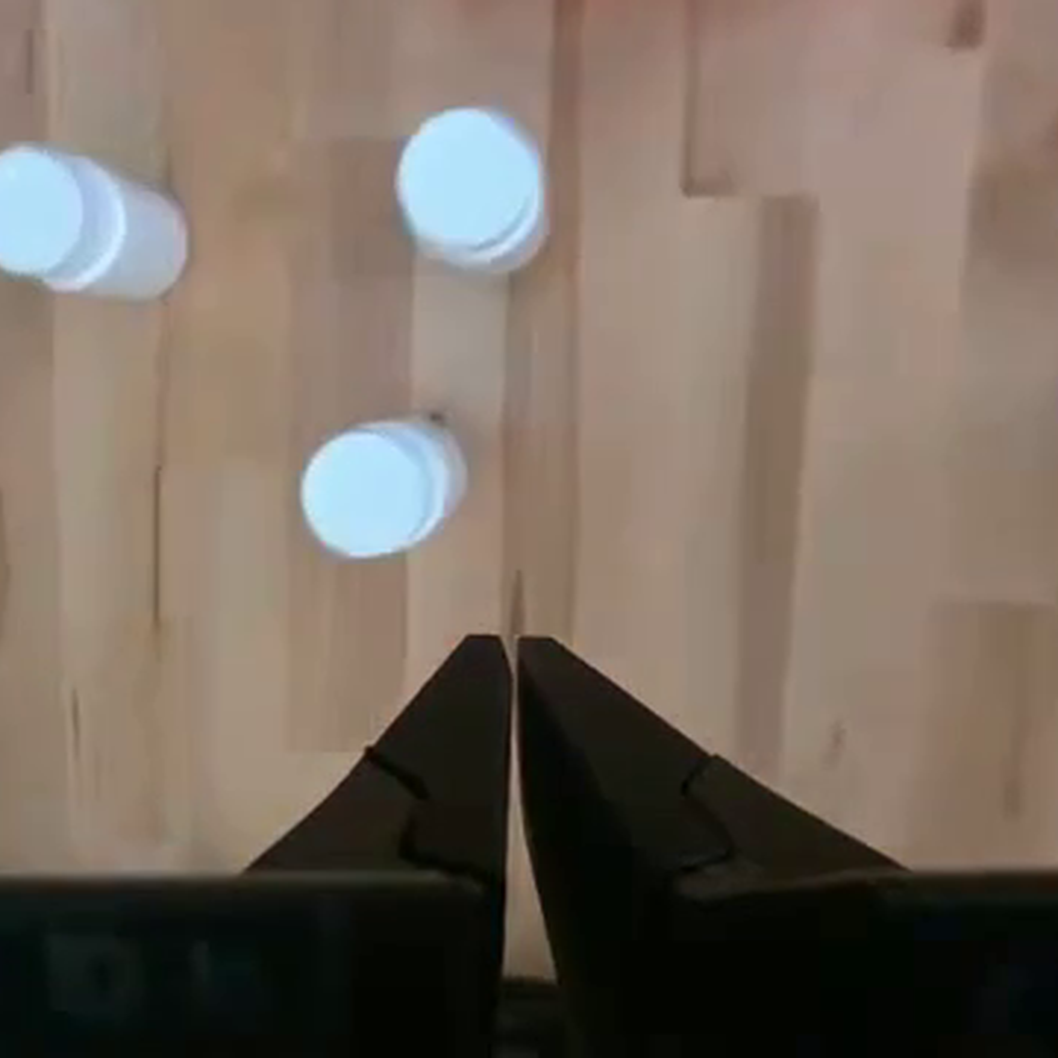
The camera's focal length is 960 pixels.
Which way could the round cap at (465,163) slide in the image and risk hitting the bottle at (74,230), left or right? left
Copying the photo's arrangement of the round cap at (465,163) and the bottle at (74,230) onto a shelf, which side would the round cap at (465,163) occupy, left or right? right
